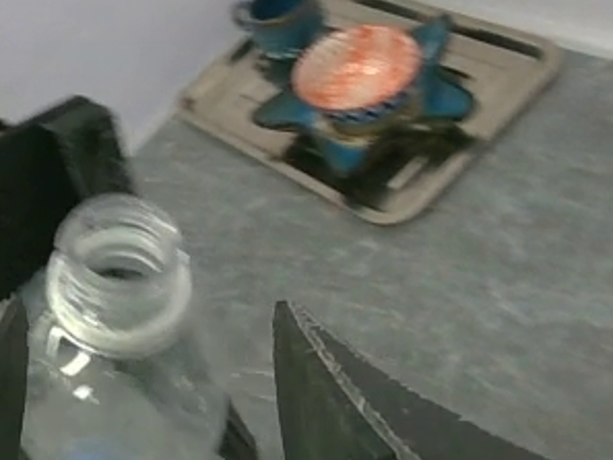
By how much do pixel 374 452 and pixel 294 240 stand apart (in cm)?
67.8

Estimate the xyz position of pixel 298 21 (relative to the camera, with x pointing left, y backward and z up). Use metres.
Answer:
(0.011, -0.889, 0.228)

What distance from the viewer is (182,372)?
19.4 cm

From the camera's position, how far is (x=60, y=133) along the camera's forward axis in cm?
23.6

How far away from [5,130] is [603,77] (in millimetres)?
656

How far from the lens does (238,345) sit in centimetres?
70.4

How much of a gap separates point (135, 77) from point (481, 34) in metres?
0.394

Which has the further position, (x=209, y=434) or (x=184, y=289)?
(x=209, y=434)

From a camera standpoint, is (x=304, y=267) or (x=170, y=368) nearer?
(x=170, y=368)

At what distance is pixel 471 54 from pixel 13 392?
2.544 ft

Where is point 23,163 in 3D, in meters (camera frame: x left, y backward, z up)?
(0.088, -0.240, 0.020)

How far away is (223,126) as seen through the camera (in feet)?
2.902

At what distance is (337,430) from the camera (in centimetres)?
9.9

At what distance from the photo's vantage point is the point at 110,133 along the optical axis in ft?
0.813

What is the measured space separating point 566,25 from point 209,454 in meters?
0.717

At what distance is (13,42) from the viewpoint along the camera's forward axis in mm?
816

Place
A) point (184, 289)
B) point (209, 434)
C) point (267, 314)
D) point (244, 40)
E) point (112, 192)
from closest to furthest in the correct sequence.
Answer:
point (184, 289), point (209, 434), point (112, 192), point (267, 314), point (244, 40)

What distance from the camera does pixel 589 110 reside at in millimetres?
765

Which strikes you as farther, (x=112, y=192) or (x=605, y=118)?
(x=605, y=118)

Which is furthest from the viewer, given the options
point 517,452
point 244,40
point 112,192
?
point 244,40

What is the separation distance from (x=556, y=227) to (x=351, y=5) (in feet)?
1.295

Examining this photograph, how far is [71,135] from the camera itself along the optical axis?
23.7 centimetres

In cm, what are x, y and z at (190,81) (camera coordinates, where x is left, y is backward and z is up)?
(15.0, -102.5, 19.1)
